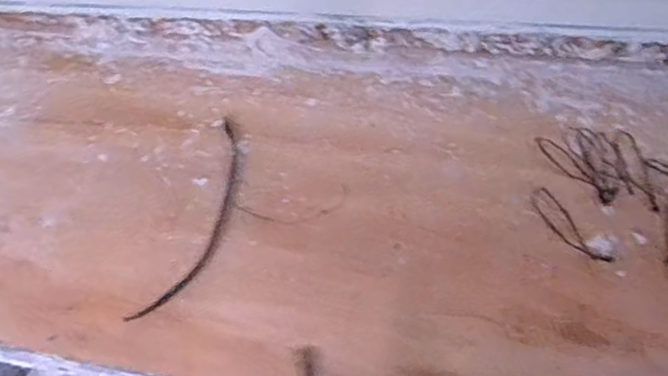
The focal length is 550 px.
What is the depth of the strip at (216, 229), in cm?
61.6
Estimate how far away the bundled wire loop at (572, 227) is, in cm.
56.8
